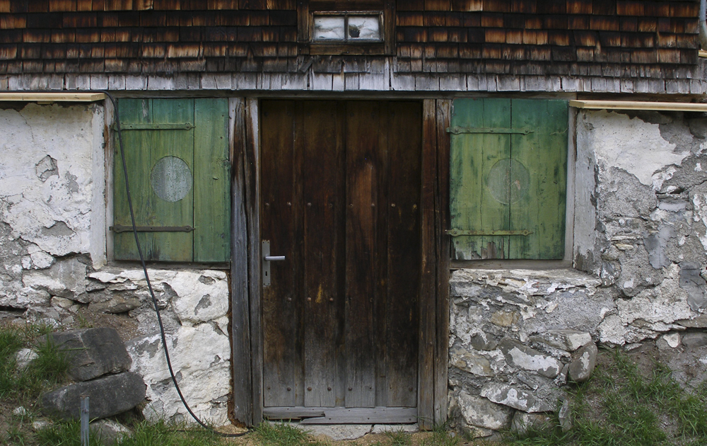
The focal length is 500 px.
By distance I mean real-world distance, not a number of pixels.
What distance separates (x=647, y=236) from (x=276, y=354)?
2.54 metres

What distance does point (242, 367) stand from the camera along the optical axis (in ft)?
10.9

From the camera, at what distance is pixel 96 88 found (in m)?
3.23

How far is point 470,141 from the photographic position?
330cm

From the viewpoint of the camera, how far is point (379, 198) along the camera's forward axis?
11.2ft

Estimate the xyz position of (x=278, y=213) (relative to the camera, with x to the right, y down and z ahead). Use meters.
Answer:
(-0.51, -0.07, 3.43)

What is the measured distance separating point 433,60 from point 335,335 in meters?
1.95

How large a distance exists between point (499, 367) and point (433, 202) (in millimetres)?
1132

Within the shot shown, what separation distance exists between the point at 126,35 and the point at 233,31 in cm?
70

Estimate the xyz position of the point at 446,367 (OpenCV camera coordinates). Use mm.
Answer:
(616, 954, 3330)

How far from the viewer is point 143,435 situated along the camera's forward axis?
2.86m

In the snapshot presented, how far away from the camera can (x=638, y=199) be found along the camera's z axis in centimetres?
315

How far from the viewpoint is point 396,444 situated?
126 inches

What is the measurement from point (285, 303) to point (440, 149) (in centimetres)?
148

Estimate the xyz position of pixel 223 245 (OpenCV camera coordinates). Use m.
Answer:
(-0.86, 0.15, 3.30)

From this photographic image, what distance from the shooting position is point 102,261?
3.31 m

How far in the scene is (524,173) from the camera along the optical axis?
131 inches

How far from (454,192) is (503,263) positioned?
593 millimetres
